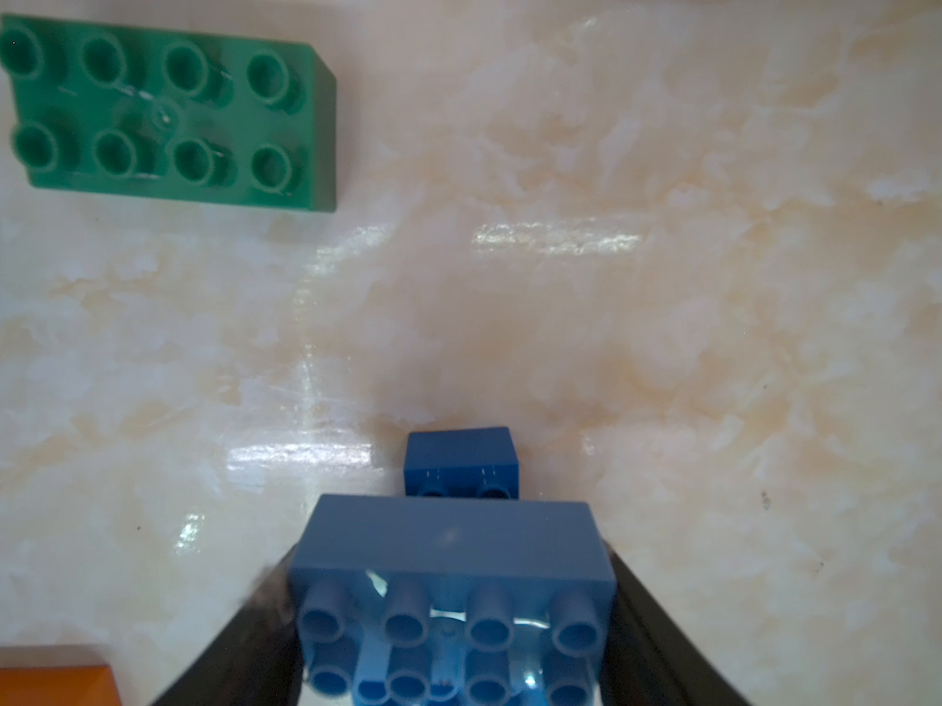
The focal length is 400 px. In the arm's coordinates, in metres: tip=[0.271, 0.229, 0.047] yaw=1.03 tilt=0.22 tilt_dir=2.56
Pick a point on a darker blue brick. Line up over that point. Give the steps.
Darker blue brick: pixel (460, 461)
Where the gripper would land: (444, 570)
Gap right in the image ≈ 0.004 m
Gap up in the image ≈ 0.019 m
Image right, in the arm's axes = (cos(yaw), sin(yaw)) = (cos(1.03), sin(1.03)) = (0.515, 0.857)
Image up, in the arm's axes = (-sin(yaw), cos(yaw)) = (-0.857, 0.515)
Move = gap right * image right + gap up * image up = 0.004 * (0.515, 0.857) + 0.019 * (-0.857, 0.515) = (-0.014, 0.013) m
Target = tip + move = (0.271, 0.229) + (-0.014, 0.013) = (0.257, 0.242) m
Distance to move = sqrt((-0.014)^2 + 0.013^2) = 0.019 m
Lined up before the move (within 0.02 m)? 0.019 < 0.02, so yes
